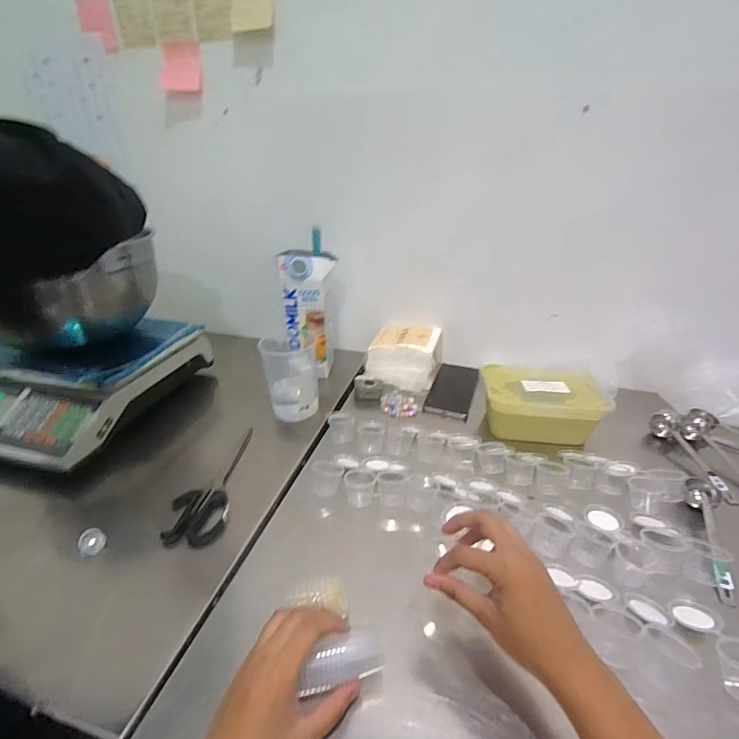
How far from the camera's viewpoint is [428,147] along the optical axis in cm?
71.2

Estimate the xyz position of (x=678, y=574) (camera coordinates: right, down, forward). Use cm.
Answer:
(31.4, 20.8, 39.9)

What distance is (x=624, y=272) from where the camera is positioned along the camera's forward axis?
676 mm

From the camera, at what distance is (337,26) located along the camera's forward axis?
0.623m

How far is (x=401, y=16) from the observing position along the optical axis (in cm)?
60.7

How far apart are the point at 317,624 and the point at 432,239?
687 mm

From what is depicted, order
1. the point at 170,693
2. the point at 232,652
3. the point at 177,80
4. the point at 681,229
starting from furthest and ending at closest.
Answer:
the point at 177,80 → the point at 681,229 → the point at 232,652 → the point at 170,693

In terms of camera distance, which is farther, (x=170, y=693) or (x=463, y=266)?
(x=463, y=266)

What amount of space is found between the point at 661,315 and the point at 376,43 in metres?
0.652

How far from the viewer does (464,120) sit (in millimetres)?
674

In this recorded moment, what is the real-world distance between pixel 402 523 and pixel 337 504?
0.085 m

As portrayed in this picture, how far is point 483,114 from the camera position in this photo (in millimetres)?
661

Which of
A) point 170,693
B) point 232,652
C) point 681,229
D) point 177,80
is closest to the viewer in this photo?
point 170,693

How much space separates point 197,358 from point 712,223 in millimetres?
875

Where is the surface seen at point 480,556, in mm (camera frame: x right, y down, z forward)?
(84, 141, 296)

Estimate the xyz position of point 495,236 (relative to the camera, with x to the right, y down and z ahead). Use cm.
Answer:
(23.7, -25.2, 73.9)

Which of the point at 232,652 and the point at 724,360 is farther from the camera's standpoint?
the point at 724,360

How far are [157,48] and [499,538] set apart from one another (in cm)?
94.6

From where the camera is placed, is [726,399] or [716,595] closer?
[716,595]

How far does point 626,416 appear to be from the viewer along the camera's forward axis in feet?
2.086

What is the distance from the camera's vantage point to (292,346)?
707mm

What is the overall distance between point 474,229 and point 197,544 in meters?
0.679

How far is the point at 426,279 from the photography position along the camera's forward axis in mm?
817
